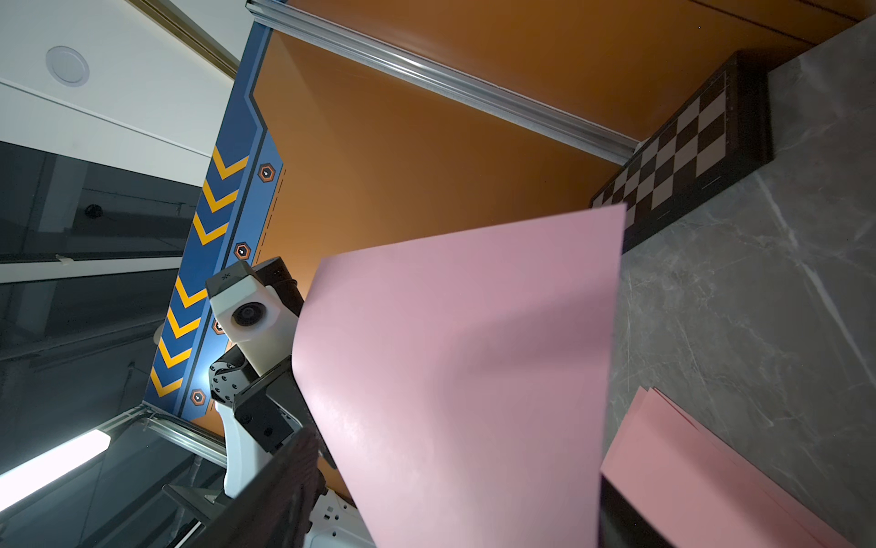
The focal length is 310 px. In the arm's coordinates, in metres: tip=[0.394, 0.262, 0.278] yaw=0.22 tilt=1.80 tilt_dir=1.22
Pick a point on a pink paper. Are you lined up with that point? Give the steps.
Pink paper: at (701, 497)
Spot straight below the gripper: below the picture
Gap right in the picture: about -0.006 m
Gap up in the picture: about 0.198 m
Picture right, in the arm's axes = (cos(yaw), sin(yaw)) = (cos(0.22), sin(0.22)) = (0.976, 0.218)
Picture up, in the arm's axes = (-sin(yaw), cos(yaw)) = (-0.218, 0.976)
Move = gap right * picture right + gap up * picture up = -0.006 * (0.976, 0.218) + 0.198 * (-0.218, 0.976) = (-0.049, 0.192) m
Goal = tip + move = (0.394, 0.262) + (-0.049, 0.192) = (0.345, 0.454) m
Distance to move = sqrt((-0.049)^2 + 0.192^2) = 0.198 m
Lined up (within 0.02 m)? 0.198 >= 0.02, so no
